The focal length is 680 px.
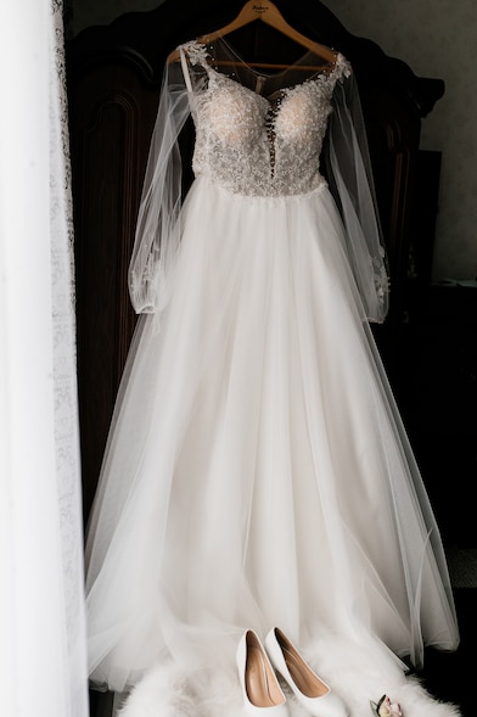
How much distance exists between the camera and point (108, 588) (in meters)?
1.73

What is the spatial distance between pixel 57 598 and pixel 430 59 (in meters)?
2.41

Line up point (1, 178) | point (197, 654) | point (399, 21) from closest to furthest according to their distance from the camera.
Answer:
point (1, 178) < point (197, 654) < point (399, 21)

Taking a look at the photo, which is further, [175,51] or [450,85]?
[450,85]

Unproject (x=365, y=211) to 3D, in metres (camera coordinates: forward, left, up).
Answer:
(1.96, -0.37, 0.42)

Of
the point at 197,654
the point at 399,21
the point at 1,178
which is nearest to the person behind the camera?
the point at 1,178

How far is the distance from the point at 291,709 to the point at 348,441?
683mm

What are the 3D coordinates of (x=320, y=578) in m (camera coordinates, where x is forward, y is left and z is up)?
(1.82, -0.22, -0.59)

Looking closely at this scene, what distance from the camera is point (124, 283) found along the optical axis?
197cm

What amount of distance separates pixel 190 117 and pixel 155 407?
32.7 inches

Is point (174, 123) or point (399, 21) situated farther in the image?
point (399, 21)

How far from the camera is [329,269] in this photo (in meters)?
1.86

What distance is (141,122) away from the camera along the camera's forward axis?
1.91 m

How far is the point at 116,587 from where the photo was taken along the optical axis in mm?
1726

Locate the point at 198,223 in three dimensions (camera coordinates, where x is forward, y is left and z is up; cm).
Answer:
(184, 11, 36)

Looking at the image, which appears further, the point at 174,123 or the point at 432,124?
the point at 432,124

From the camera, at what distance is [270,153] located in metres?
1.87

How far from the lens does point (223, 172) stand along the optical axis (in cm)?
184

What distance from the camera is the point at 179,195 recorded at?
1867 millimetres

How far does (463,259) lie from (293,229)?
124 cm

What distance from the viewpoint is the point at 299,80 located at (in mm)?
1912

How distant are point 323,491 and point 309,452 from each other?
0.11m

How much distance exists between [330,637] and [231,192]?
1200mm
